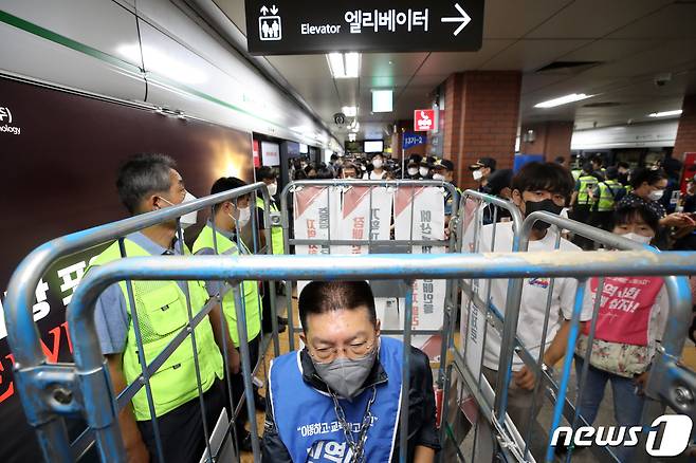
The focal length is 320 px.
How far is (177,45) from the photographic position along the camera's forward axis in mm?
3006

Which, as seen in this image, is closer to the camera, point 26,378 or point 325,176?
point 26,378

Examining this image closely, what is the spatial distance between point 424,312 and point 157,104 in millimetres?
2661

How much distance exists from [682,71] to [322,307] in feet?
28.7

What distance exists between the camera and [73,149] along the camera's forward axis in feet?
5.98

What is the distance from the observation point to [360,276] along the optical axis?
600 millimetres

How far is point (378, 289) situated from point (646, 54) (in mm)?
6027

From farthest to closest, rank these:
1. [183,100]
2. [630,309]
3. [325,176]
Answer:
[325,176], [183,100], [630,309]

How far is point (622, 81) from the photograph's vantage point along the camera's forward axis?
22.4ft

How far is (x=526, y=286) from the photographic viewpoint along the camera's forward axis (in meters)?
1.58

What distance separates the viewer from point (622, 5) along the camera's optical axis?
3.29 metres

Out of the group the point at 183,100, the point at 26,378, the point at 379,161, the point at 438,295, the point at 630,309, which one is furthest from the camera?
the point at 379,161

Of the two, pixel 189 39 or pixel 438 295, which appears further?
pixel 189 39

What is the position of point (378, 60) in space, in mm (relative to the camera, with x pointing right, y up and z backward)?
(483, 2739, -5207)

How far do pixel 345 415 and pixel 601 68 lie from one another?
7.33m

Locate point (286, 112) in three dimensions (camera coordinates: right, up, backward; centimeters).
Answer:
(-149, 287, -783)

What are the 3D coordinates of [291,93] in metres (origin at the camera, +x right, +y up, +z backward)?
(-1.43, 3.48, -8.20)

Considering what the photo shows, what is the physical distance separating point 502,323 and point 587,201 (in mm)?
6211

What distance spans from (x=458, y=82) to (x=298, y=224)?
533 centimetres

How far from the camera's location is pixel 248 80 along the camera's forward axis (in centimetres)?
511

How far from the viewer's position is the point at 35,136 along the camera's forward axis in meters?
1.59

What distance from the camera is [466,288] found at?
1739 mm
